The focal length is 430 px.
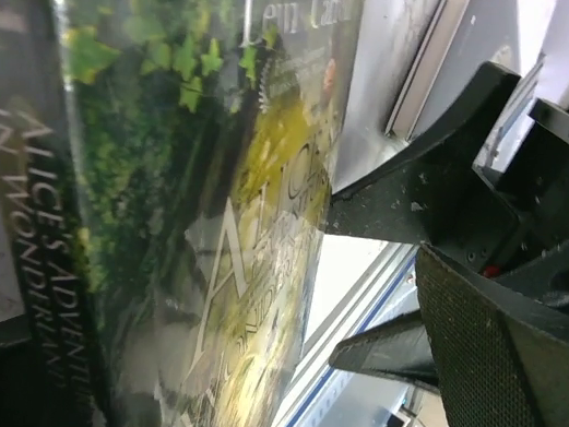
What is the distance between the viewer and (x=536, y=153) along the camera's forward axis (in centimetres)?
19.0

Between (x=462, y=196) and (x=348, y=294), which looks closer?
(x=462, y=196)

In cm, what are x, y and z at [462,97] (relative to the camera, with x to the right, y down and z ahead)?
(8.8, -5.7, 20.7)

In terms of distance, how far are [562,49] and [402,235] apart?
559mm

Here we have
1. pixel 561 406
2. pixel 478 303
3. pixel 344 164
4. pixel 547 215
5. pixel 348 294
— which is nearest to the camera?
pixel 561 406

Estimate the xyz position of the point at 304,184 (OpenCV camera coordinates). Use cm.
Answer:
(0.7, -1.1, 15.4)

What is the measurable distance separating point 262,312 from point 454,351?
2.62 inches

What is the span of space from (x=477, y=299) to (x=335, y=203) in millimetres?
124

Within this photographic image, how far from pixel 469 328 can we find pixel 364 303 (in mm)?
270

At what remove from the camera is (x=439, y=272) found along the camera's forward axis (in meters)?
0.120

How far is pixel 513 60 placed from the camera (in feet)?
1.189

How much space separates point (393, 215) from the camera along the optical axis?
22.4cm

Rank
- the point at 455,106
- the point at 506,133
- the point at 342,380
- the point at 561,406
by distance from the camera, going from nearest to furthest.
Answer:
the point at 561,406
the point at 455,106
the point at 342,380
the point at 506,133

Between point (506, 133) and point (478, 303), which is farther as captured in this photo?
point (506, 133)

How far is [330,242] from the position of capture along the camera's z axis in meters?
0.257

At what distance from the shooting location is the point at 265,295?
148 mm

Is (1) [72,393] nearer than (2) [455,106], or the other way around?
(1) [72,393]

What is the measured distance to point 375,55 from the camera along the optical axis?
8.22 inches

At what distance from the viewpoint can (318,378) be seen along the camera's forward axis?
34.3cm

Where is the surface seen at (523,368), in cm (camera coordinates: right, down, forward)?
(4.3, 2.8, 7.5)

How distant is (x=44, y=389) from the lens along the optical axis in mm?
77

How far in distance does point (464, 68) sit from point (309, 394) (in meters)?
0.263

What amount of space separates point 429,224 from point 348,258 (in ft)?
0.250
